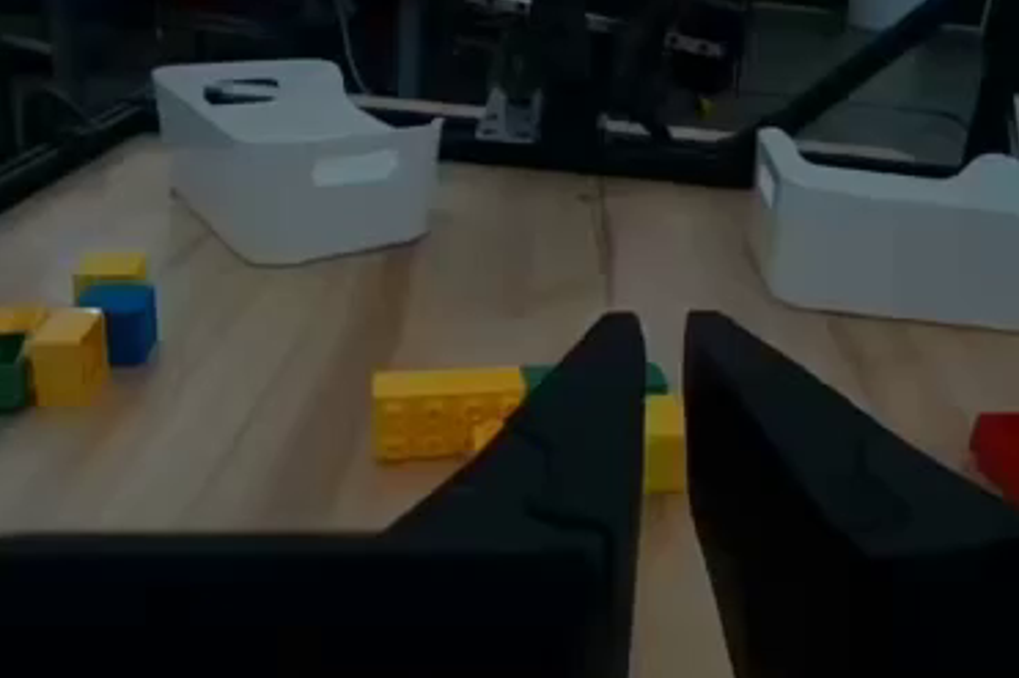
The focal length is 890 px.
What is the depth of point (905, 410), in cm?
45.8
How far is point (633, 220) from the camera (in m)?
0.67
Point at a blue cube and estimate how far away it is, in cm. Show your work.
Location: (124, 303)
Edge pixels: (116, 284), (116, 366)
Span in the image = 366 - 284 = 82 px
True span ~ 3.9 cm
Depth = focal length * true span / span in the image = 890 * 3.9 / 82 = 42.3 cm
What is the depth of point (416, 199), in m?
0.57
